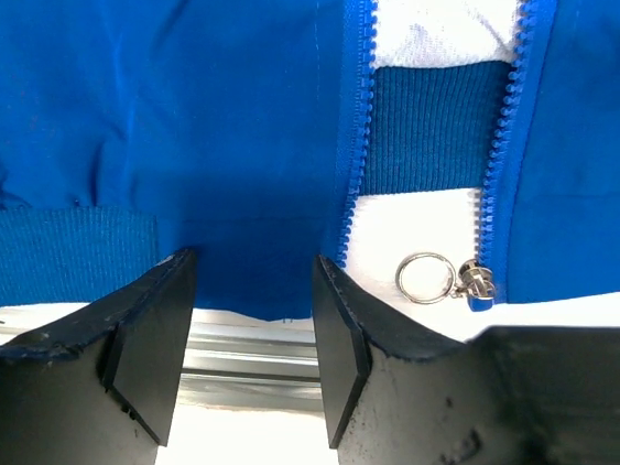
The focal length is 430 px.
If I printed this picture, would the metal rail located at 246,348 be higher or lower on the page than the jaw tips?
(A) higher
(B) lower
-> B
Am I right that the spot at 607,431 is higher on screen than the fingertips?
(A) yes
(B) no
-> B
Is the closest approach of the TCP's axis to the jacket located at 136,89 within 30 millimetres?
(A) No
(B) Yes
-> A
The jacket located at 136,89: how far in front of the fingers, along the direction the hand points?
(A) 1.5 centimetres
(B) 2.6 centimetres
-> B
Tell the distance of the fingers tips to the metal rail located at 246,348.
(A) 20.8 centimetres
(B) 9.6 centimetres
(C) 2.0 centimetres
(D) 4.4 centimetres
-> D
